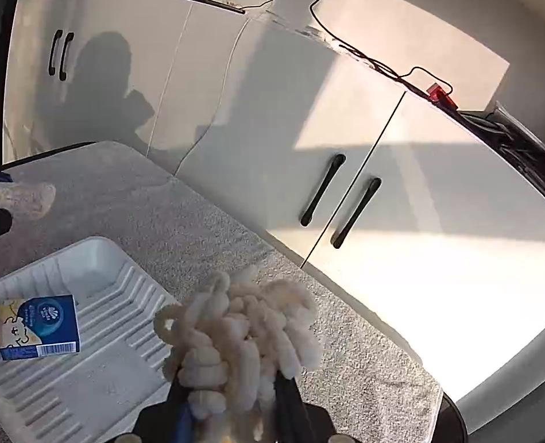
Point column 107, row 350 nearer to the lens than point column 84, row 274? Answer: Yes
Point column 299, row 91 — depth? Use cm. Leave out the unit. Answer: 50.7
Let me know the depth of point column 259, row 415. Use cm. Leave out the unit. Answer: 9.5
